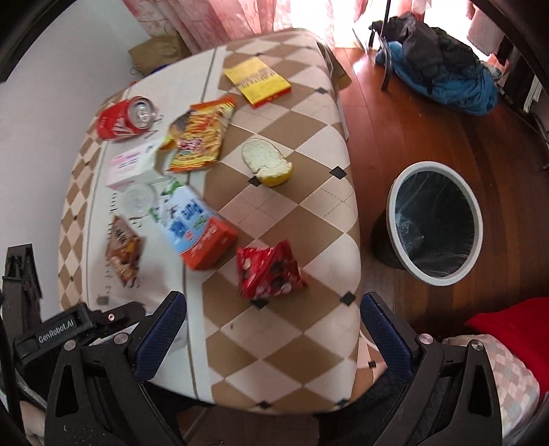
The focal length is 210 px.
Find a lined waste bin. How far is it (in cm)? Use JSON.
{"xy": [436, 223], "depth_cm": 45.0}
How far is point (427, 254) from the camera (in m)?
0.474
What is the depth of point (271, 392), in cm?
17.6
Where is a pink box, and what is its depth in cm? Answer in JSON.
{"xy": [130, 165], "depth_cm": 21.6}
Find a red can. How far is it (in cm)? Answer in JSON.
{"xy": [127, 118], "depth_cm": 22.1}
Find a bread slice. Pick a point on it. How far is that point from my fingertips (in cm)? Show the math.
Where the fingertips would meet: at (274, 291), depth ≈ 12.9 cm
Bread slice: at (268, 161), depth ≈ 20.8 cm
Forward = object depth - fingertip depth = 20.8 - 12.9 = 7.9 cm
Right of the fingertips ≈ -0.6 cm
Down from the fingertips ≈ -11.0 cm
Distance = sqrt(forward^2 + right^2 + down^2) = sqrt(7.9^2 + (-0.6)^2 + (-11.0)^2) = 13.6 cm
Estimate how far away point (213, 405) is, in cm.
18.9
